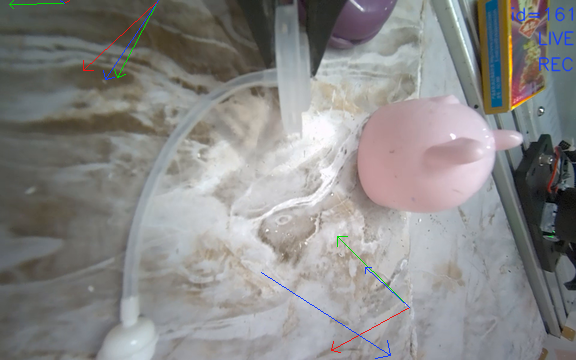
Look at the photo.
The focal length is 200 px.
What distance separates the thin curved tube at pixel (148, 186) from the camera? 86mm
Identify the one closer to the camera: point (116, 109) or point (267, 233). point (116, 109)
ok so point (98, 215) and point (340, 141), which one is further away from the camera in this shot point (340, 141)
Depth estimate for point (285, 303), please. 120mm
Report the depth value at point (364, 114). 130mm
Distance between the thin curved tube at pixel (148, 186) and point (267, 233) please 59mm
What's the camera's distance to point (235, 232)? 103mm
